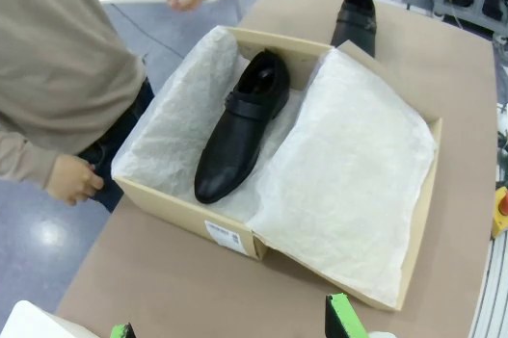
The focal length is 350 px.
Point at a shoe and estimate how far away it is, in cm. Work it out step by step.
Location: (258, 96)
Edge pixels: (219, 119), (262, 140)
Apparent size = √((262 − 219)² + (140 − 119)²) = 48 px
Actual size ≈ 7.3 cm
Distance from the camera = focal length × actual size ÷ apparent size = 350 × 7.3 ÷ 48 = 53.2 cm
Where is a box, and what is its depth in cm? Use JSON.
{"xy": [300, 53], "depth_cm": 53.0}
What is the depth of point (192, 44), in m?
2.08
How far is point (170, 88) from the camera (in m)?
0.51
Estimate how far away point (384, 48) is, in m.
0.62
